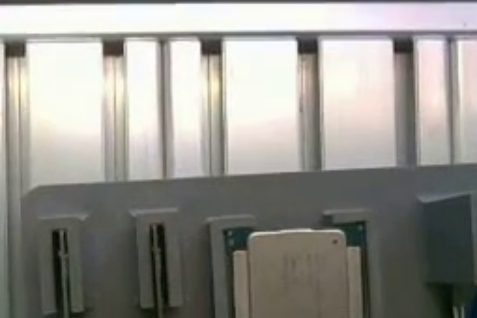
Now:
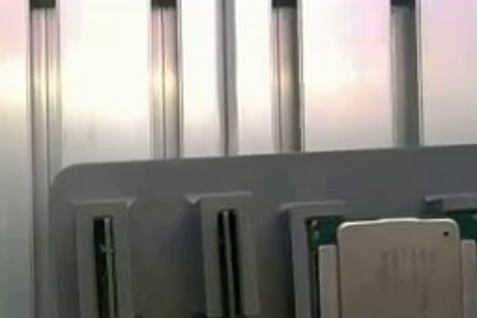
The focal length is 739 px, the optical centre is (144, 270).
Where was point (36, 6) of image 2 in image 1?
[10, 55]
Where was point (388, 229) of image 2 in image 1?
[288, 238]
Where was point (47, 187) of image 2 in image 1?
[19, 203]
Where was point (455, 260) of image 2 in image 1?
[342, 263]
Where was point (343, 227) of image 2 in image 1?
[252, 236]
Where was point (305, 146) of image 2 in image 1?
[228, 168]
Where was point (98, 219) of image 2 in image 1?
[55, 231]
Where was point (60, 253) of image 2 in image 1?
[29, 257]
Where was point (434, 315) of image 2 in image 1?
[325, 306]
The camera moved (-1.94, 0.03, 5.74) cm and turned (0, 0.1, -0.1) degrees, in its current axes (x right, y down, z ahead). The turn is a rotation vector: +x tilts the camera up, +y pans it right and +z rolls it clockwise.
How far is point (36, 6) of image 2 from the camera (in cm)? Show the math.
In image 1: (10, 55)
Lens distortion: small
With the camera's turn undone = (10, 55) rotated by (0, -0.1, 0.1) degrees = (9, 55)
Parallax in y = 55 - 6 = 49 px
Pixels from centre = 55 - 270 = -215 px
Depth = (focal length * move down - pixels from centre * move ahead) / parallax = (739 * 0.03 - (-215) * 5.74) / 49 = (22.17 - (-1234.1)) / 49 = 1256.27 / 49 = 25.6 cm
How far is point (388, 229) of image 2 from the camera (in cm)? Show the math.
In image 1: (288, 238)
Lens distortion: small
With the camera's turn undone = (288, 238) rotated by (0, -0.1, 0.1) degrees = (287, 238)
Parallax in x = 287 - 388 = -101 px
Pixels from centre = 287 - 144 = 143 px
Depth = (focal length * move right - pixels from centre * move ahead) / parallax = (739 * (-1.94) - 143 * 5.74) / (-101) = (-1433.66 - 820.82) / (-101) = -2254.48 / (-101) = 22.3 cm
